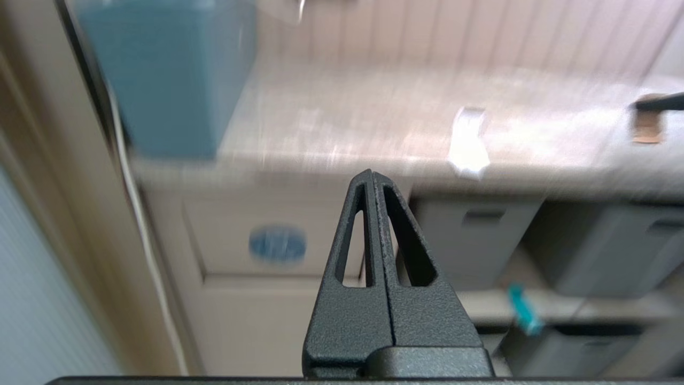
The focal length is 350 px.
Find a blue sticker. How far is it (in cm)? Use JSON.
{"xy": [276, 241], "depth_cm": 62.1}
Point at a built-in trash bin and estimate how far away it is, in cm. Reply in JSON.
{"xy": [573, 351], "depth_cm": 92.2}
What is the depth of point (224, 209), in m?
0.560
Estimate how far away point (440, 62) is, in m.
0.912
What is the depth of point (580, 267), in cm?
77.5
